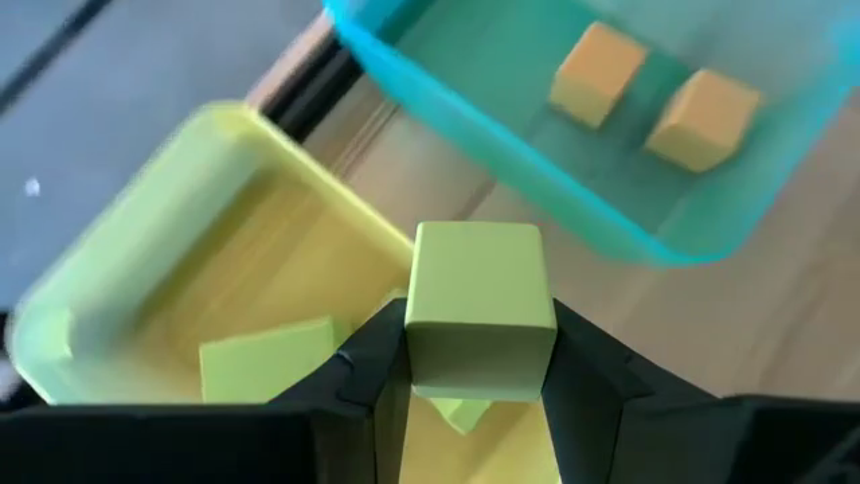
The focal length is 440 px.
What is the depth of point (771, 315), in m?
0.20
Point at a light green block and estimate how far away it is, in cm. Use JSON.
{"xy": [479, 304], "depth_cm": 8.7}
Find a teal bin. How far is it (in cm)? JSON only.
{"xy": [461, 55], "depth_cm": 23.2}
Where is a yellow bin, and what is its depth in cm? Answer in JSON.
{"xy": [234, 248], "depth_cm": 22.2}
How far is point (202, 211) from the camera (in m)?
0.20
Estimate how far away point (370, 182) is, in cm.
22.5
